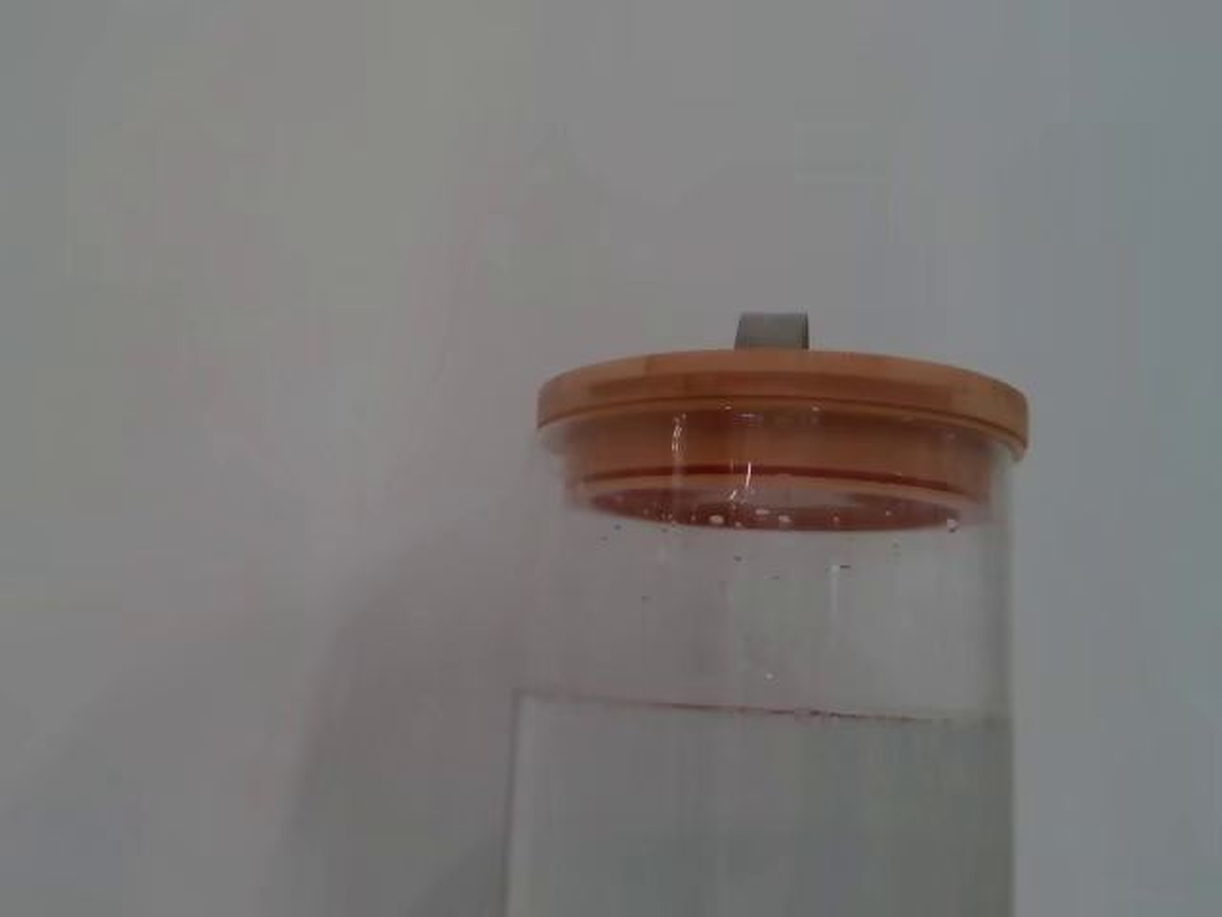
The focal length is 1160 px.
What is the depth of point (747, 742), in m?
0.286
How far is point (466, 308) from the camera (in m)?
0.452
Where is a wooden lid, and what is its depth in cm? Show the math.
Location: (860, 383)
Opposite edges: (551, 380), (1025, 410)
Apparent size = sqrt((1025 - 551)^2 + (410 - 380)^2) = 475 px
Real size: about 13.0 cm
Distance = focal length * real size / apparent size = 1160 * 13.0 / 475 = 31.7 cm
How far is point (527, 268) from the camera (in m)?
0.460
